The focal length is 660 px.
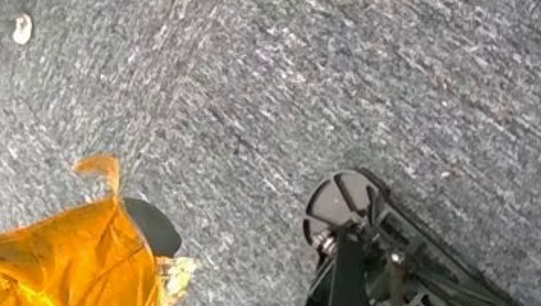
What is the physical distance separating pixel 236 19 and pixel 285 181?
16.2 cm

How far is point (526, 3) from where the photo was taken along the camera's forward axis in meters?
0.488

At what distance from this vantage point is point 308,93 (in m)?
0.594

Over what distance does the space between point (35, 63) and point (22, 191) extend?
0.576 feet

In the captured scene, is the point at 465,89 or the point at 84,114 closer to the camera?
the point at 465,89

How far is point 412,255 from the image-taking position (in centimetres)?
52.8

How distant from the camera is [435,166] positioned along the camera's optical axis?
0.536 meters

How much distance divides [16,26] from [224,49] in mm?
358

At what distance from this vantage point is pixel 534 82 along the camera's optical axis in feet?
1.611

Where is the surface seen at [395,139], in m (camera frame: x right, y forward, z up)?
(0.098, 0.553, 0.012)

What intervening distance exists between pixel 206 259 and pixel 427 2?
1.088 ft

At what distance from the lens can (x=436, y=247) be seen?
1.701 feet

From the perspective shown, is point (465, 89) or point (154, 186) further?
point (154, 186)

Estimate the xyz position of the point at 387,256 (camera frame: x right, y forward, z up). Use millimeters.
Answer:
(83, 511, -75)

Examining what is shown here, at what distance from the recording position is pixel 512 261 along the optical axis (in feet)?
1.676

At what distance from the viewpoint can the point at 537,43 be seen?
48.8 centimetres

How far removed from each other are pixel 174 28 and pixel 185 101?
7.8 centimetres

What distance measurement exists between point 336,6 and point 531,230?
22.9 centimetres

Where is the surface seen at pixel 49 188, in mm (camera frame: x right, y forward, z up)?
(-284, 820, -46)

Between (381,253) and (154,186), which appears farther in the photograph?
(154,186)

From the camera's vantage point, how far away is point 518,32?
49.4cm
